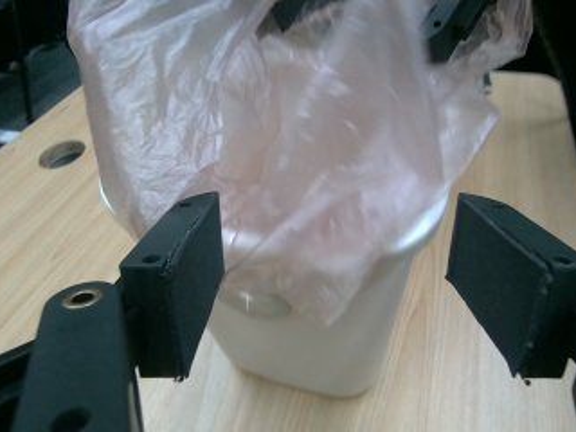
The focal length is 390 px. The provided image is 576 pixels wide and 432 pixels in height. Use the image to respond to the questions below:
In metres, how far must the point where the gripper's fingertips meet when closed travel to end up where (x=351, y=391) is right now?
0.152

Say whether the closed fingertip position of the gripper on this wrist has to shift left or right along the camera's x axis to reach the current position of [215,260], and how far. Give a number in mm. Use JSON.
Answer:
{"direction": "left", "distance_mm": 34}

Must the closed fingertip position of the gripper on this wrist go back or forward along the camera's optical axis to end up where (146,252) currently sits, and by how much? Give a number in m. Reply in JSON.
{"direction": "back", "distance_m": 0.034}

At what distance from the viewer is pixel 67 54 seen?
2224mm

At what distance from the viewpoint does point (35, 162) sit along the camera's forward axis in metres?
0.435

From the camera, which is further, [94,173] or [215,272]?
[94,173]

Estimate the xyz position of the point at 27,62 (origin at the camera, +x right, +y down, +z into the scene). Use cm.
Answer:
(-142.0, -84.2, 219.8)

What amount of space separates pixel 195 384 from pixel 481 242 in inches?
8.44

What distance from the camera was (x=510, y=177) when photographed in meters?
0.340

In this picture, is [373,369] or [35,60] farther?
[35,60]

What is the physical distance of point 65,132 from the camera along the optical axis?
1.543ft

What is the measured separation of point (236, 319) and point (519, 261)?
14.0cm

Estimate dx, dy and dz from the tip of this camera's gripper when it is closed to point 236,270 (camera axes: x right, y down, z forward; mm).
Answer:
(-32, 16, 19)

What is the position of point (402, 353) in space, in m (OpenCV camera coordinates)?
(0.073, 0.088, 0.245)

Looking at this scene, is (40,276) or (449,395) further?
(40,276)

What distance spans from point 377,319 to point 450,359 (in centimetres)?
10.0

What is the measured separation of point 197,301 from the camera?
8.7cm

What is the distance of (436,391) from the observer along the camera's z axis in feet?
0.745

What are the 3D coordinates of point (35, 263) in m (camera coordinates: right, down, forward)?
(-0.210, 0.040, 0.334)

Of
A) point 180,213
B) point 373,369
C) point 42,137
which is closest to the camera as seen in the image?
point 180,213

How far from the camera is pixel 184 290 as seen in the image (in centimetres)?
7.9

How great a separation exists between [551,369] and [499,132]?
367 millimetres

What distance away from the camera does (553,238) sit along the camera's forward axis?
7.6 centimetres

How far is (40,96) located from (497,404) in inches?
88.33

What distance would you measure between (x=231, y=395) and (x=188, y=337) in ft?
0.595

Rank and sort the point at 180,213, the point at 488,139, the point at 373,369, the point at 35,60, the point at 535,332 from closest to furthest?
1. the point at 535,332
2. the point at 180,213
3. the point at 373,369
4. the point at 488,139
5. the point at 35,60

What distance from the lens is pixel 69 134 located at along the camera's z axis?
0.467 m
